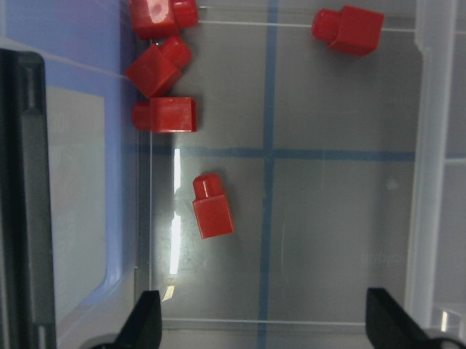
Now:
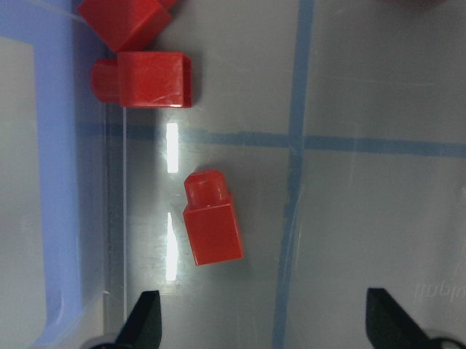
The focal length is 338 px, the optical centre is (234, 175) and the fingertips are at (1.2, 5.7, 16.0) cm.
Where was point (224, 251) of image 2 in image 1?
[220, 228]
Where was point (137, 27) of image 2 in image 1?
[162, 82]
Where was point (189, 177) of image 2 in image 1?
[196, 179]
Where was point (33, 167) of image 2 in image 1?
[102, 171]
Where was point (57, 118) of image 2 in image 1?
[113, 141]
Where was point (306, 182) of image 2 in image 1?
[277, 181]
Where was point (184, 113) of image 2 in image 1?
[191, 136]
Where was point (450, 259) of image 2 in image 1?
[384, 235]
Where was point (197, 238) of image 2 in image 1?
[202, 218]
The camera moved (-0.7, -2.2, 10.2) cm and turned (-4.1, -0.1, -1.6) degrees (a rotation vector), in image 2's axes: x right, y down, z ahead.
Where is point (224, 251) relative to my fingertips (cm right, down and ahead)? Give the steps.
Match in image 1: (220, 228)
Lens distortion: small
Without the rotation = (220, 228) rotated by (4.1, 0.1, 1.6) degrees = (220, 203)
Disparity in y = 203 − 251 = -48 px
Pixels from centre = 203 − 175 = 28 px
Depth = (focal length × move down − pixels from centre × move ahead) ÷ disparity = (338 × (-2.2) − 28 × 10.2) ÷ (-48) = (-743.6 − 285.6) ÷ (-48) = -1029.2 ÷ (-48) = 21.4 cm
Right of the camera = (x − centre x) × depth ÷ focal length = (224 − 234) × 21.4 ÷ 338 = -0.6 cm
Down from the camera = (y − centre y) × depth ÷ focal length = (251 − 175) × 21.4 ÷ 338 = 4.8 cm
Offset = (right, down, depth) − fingertips = (-0.6, 4.8, 21.4) − (1.2, 5.7, 16.0) = (-1.8, -0.9, 5.4) cm
Would closing now pinch that exact spot? no
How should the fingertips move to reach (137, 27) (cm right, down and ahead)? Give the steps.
Match in image 1: (162, 82)
Lens distortion: small
Without the rotation = (162, 82) rotated by (4.1, 0.1, 1.6) degrees = (164, 53)
Disparity in x = 164 − 137 = 27 px
Pixels from centre = 164 − 234 = -70 px
Depth = (focal length × move right − pixels from centre × move ahead) ÷ disparity = (338 × (-0.7) − (-70) × 10.2) ÷ 27 = (-236.6 − (-714)) ÷ 27 = 477.4 ÷ 27 = 17.7 cm
Right of the camera = (x − centre x) × depth ÷ focal length = (137 − 234) × 17.7 ÷ 338 = -5.1 cm
Down from the camera = (y − centre y) × depth ÷ focal length = (27 − 175) × 17.7 ÷ 338 = -7.8 cm
Offset = (right, down, depth) − fingertips = (-5.1, -7.8, 17.7) − (1.2, 5.7, 16.0) = (-6.3, -13.5, 1.7) cm
Would closing now pinch that exact spot? no
